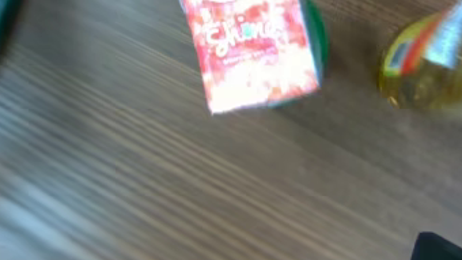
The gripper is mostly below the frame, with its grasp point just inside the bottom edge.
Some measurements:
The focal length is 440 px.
### What is the projected distance from the fingertips to the packet at pixel 254,23 along the approach direction?
around 12.4 centimetres

### How much do the fingers need to go left or right to get in line with the packet at pixel 254,23?
right: 2.5 centimetres

### up or down in the picture so the gripper points at the packet at pixel 254,23
up

